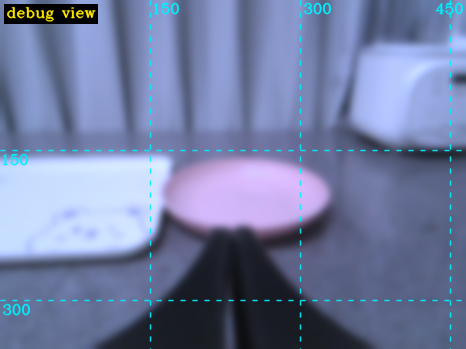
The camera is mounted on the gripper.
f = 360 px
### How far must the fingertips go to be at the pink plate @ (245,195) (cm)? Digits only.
34.1

